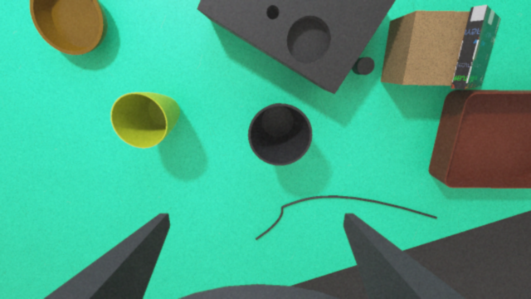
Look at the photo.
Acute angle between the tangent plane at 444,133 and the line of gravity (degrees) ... 0
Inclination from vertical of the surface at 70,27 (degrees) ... 90
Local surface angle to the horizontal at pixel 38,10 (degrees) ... 76
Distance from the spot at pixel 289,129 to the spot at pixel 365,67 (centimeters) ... 12.7
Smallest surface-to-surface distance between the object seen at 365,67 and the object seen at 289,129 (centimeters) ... 9.3
